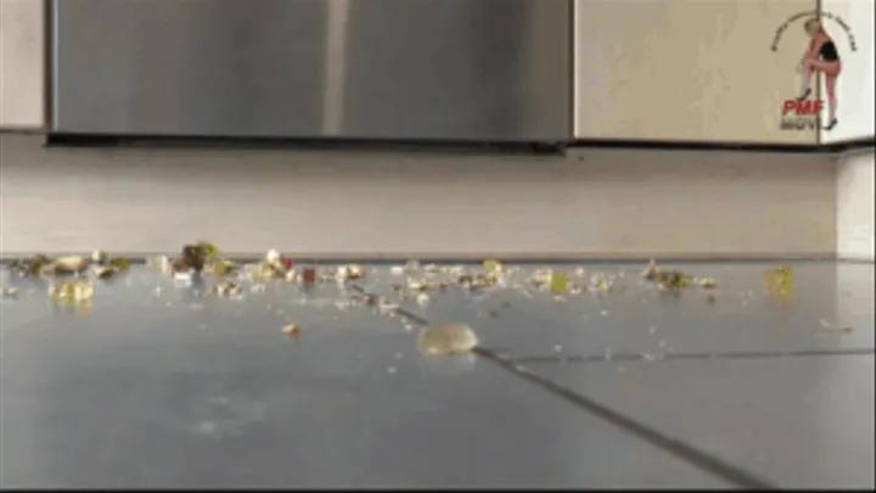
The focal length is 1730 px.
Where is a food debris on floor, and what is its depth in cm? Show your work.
Pixel: (447, 340)
Edges: (417, 342), (476, 337)
Span in pixels = sqrt((476 - 417)**2 + (342 - 337)**2) = 59 px
Physical span ~ 2.9 cm
Depth = focal length * physical span / span in pixels = 1730 * 2.9 / 59 = 85.0 cm
